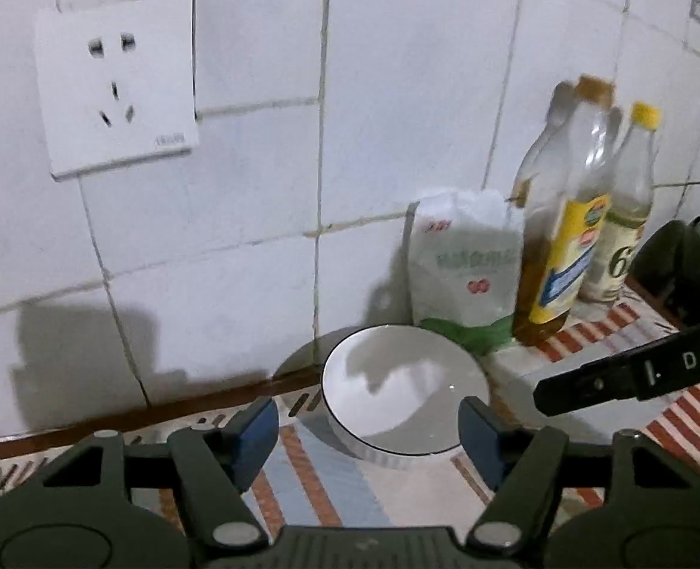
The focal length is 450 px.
Compute the depth of the spot at 454,25 in camera coordinates. Answer in meters.
0.258 meters.
Compute the depth of the spot at 139,208 in camera coordinates. Answer in meters.
0.240 meters.
Compute the depth of the spot at 374,242 in camera coordinates. Answer in meters.
0.339 meters.
